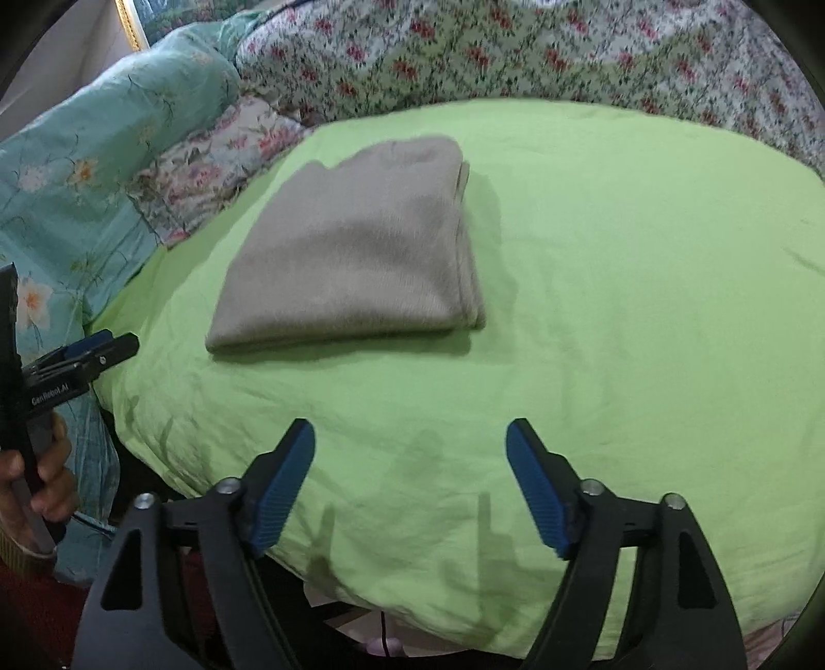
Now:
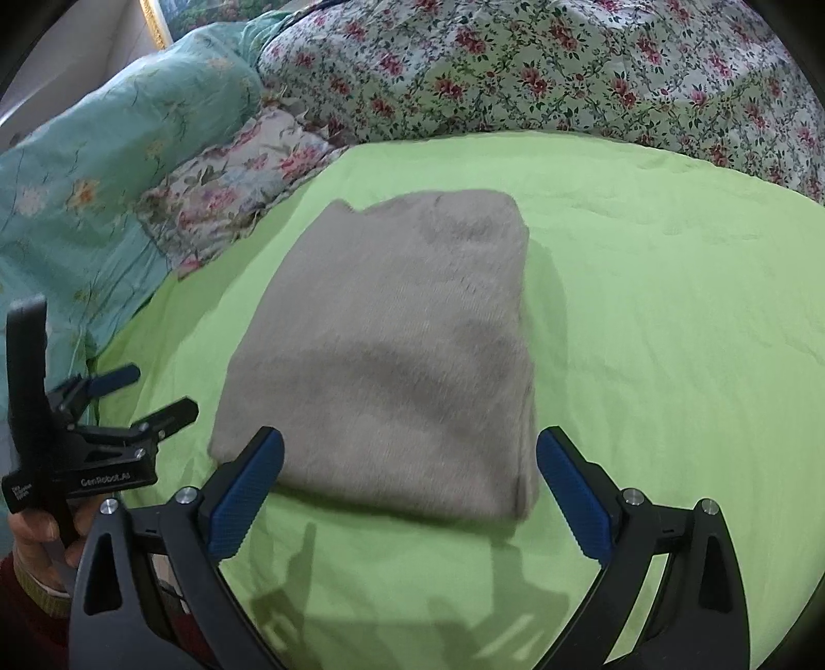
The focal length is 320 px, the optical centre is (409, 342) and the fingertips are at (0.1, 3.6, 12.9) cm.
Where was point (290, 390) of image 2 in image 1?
[281, 265]
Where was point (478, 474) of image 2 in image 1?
[429, 290]
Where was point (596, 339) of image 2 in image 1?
[526, 222]
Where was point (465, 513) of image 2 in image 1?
[422, 317]
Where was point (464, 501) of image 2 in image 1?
[420, 308]
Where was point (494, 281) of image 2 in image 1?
[434, 179]
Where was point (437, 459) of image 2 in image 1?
[397, 285]
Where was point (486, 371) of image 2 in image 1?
[429, 223]
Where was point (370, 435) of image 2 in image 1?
[346, 280]
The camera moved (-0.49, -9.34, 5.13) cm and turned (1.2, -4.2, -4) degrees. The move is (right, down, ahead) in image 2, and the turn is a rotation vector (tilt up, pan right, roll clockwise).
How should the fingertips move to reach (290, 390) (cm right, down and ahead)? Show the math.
Match in image 1: (281, 265)
Lens distortion: too large to triangulate
Depth by eye ≈ 19.6 cm
Right of the camera ≈ -7.7 cm
Down from the camera ≈ 3.2 cm
From the fingertips = (right, down, depth) − fingertips = (-7.7, 3.2, 19.6) − (0.1, 3.6, 12.9) = (-7.8, -0.4, 6.7) cm
Between the fingers? no
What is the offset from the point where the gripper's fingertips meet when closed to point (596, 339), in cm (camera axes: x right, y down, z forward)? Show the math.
Match in image 1: (526, 222)
Lens distortion: too large to triangulate
Depth by eye ≈ 20.8 cm
Right of the camera ≈ 13.9 cm
Down from the camera ≈ -0.2 cm
From the fingertips = (right, down, depth) − fingertips = (13.9, -0.2, 20.8) − (0.1, 3.6, 12.9) = (13.8, -3.8, 7.9) cm
Between the fingers? no
